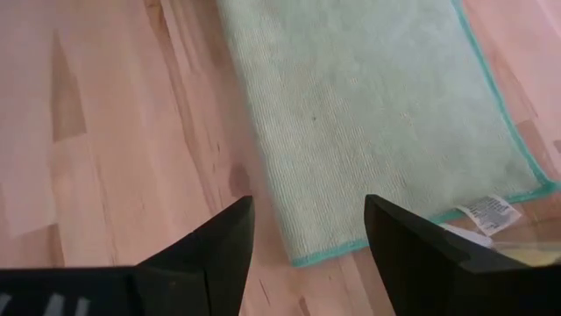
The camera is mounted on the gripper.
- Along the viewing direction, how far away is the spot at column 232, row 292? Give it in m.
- 0.077 meters
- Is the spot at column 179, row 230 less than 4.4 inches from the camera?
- no
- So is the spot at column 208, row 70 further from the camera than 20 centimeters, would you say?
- yes
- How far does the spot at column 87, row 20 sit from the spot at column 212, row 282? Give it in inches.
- 12.3 inches
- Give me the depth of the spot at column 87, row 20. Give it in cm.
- 26.8 centimeters
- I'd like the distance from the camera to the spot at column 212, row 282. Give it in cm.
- 6.2 centimeters
